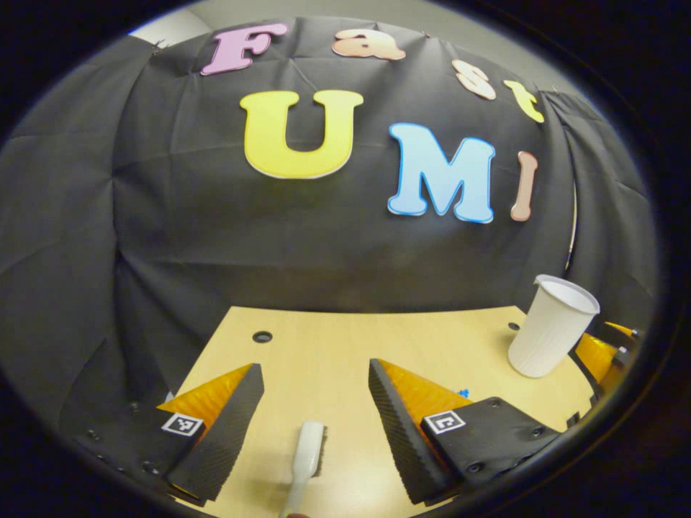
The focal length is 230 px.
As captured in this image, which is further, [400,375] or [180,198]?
[180,198]

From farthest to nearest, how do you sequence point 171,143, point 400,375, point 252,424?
1. point 171,143
2. point 252,424
3. point 400,375

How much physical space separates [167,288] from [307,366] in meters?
0.58

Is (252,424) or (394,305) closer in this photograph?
(252,424)

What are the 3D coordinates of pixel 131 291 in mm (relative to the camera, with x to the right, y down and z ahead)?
(-804, 138, 584)

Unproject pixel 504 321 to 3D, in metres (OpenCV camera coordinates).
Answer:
(0.649, 0.270, 0.729)

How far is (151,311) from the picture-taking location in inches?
24.63

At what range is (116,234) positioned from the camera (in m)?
0.53

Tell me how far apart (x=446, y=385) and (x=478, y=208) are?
2.031 ft

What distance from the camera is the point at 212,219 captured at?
1.961ft

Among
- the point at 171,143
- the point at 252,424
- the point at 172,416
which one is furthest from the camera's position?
the point at 171,143

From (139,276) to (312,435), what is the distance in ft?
2.67

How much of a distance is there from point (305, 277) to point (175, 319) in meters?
0.54

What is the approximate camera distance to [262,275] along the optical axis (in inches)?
26.30

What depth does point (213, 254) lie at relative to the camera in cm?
62.7

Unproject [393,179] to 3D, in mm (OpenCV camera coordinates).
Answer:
(148, -266, 638)

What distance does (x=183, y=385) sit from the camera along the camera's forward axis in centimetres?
33.7

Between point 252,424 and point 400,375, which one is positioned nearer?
point 400,375

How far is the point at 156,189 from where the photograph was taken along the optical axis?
533 mm

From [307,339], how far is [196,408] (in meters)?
0.56

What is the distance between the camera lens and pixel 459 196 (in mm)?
673

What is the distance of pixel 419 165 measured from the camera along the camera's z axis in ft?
2.04

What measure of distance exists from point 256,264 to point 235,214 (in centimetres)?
18.3
